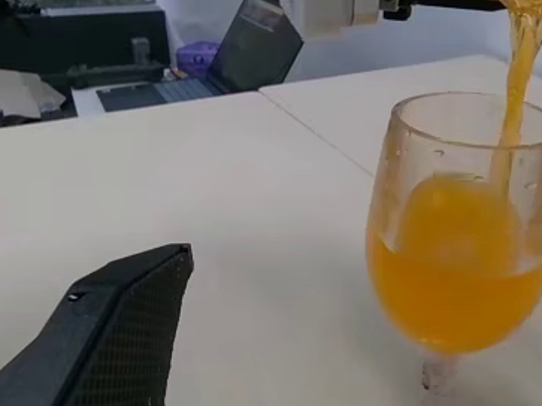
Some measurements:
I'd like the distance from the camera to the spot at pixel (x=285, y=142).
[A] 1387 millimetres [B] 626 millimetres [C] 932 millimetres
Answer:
B
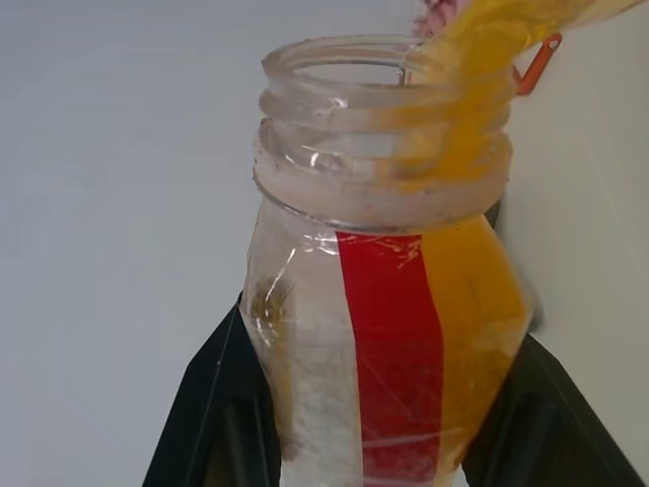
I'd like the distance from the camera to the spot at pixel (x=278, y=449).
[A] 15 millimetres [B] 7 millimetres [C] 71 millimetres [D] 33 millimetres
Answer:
C
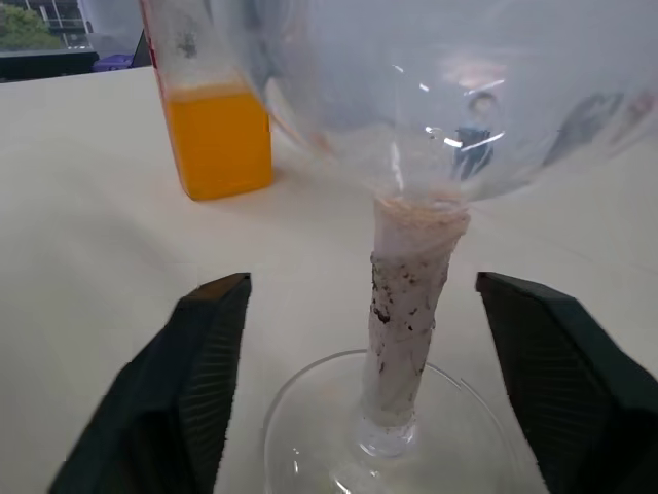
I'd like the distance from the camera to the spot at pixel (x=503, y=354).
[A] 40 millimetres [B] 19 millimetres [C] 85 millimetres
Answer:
C
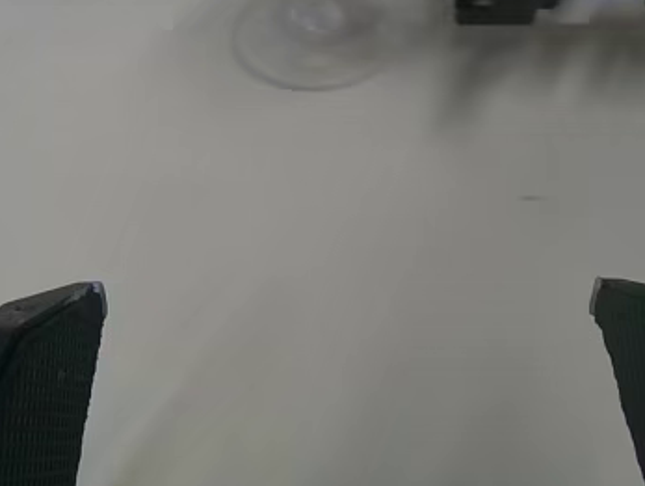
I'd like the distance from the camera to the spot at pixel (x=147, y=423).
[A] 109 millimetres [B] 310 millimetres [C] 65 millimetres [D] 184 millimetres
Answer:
D
